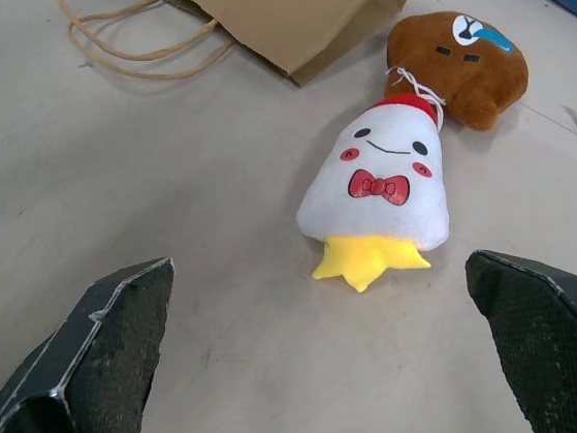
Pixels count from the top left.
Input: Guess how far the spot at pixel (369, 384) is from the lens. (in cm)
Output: 18.0 cm
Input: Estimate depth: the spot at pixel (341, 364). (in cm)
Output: 18.3 cm
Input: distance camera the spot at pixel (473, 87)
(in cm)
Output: 26.7 cm
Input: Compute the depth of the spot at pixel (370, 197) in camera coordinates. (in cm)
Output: 19.2 cm
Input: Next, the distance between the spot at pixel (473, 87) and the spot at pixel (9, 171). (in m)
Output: 0.279 m
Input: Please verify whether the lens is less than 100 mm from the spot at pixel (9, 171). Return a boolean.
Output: false
